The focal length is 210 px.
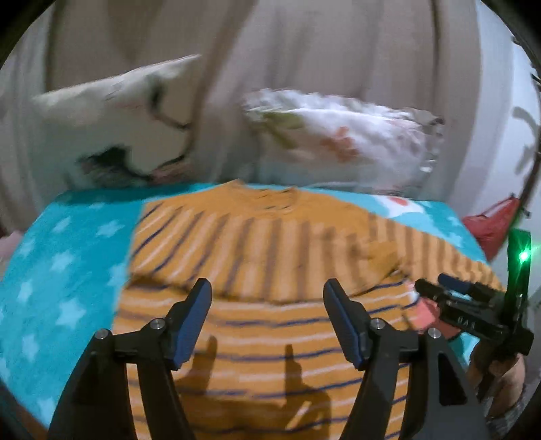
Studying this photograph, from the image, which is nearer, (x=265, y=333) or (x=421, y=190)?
(x=265, y=333)

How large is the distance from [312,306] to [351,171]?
0.30 metres

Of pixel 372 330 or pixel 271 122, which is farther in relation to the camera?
pixel 271 122

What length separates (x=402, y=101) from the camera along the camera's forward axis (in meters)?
0.33

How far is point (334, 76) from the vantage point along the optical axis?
31.3 cm

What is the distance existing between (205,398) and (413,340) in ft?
0.56

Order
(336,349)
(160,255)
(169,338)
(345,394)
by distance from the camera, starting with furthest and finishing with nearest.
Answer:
1. (160,255)
2. (336,349)
3. (345,394)
4. (169,338)

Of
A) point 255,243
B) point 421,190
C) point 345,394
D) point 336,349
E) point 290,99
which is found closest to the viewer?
point 345,394

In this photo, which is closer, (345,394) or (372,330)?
(372,330)

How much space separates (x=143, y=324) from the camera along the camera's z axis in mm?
183

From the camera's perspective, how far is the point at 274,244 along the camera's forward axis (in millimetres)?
274

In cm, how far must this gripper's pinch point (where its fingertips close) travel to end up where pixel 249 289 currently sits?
10.3

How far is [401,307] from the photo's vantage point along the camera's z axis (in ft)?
0.74

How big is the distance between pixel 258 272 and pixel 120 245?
22.3 cm

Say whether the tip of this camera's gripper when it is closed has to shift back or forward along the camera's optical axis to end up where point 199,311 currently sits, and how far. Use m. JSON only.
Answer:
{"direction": "back", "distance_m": 0.037}

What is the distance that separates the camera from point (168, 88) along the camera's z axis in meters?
0.23

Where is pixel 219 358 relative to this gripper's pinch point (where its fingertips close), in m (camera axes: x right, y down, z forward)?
(-0.046, 0.093, 0.037)

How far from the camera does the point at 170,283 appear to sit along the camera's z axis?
0.21m

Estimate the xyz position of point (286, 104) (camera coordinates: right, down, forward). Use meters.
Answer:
(0.035, -0.221, 0.329)

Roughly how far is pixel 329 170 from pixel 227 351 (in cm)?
37.4

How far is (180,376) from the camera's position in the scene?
5.64 inches

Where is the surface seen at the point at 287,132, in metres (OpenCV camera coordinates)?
(0.038, -0.172, 0.354)

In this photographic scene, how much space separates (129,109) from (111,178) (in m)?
0.17

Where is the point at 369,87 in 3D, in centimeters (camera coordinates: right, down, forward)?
(21.3, -28.9, 32.3)

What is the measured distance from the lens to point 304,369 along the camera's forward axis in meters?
0.17

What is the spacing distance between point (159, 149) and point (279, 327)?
341 millimetres

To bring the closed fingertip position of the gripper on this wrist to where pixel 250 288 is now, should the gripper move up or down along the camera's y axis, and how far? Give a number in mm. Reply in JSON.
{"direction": "down", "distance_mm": 35}
